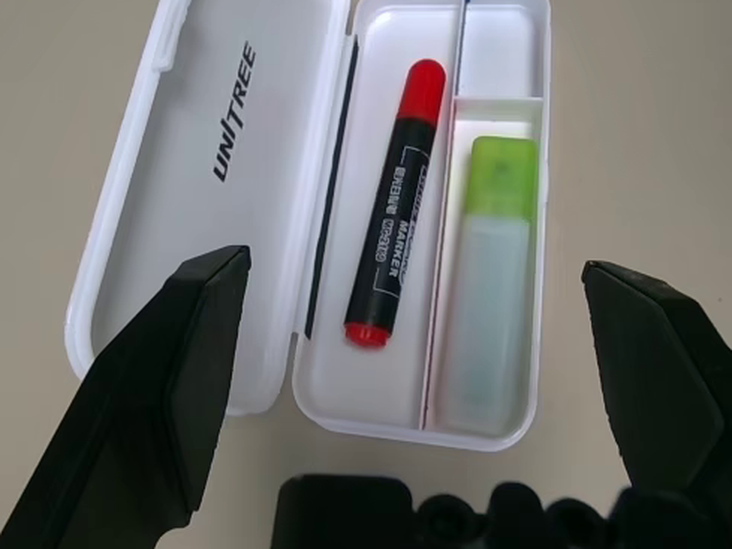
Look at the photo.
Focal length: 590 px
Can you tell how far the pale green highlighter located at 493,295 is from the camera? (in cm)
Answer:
22 cm
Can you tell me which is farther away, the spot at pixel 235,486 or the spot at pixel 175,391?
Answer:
the spot at pixel 235,486
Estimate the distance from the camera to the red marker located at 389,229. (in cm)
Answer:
23 cm
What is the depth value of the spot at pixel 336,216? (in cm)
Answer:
24 cm
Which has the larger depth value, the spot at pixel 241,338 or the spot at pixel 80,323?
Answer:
the spot at pixel 241,338
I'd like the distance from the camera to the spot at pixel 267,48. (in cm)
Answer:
22 cm
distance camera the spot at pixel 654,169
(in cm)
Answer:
23 cm
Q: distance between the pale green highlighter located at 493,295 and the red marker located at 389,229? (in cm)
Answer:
5 cm
